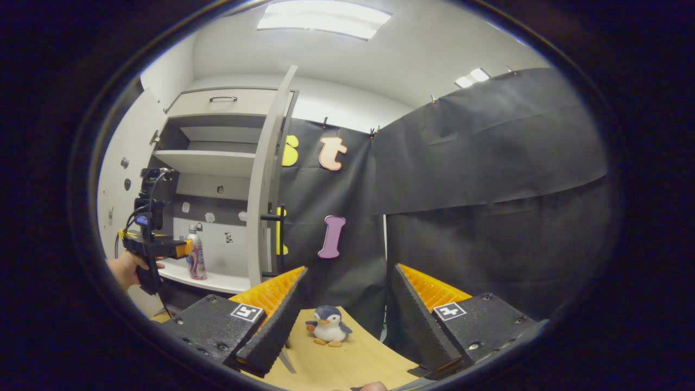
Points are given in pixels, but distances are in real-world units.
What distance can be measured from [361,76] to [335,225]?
79.74 inches

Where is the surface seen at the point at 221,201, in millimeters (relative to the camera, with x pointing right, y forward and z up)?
(-513, 560, -16)

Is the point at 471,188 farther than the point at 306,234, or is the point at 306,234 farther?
the point at 306,234

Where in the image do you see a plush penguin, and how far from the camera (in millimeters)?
[328, 326], 441 millimeters

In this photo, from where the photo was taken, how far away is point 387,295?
3.161ft

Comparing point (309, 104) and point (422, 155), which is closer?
point (422, 155)

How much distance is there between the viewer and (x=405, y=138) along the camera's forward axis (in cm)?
93.5

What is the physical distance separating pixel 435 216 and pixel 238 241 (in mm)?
877

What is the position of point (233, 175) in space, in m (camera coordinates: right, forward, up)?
(-0.470, 0.587, 0.104)

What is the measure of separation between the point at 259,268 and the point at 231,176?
58.7cm

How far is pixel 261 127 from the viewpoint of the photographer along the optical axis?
0.553 metres

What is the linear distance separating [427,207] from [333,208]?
542 mm

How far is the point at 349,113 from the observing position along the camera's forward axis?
138.4cm

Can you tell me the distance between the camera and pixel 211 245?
1.669ft

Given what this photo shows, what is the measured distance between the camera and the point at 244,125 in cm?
51.8

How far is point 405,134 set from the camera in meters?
0.928

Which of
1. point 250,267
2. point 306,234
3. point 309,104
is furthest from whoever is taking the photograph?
point 309,104

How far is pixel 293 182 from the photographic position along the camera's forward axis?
0.984 m
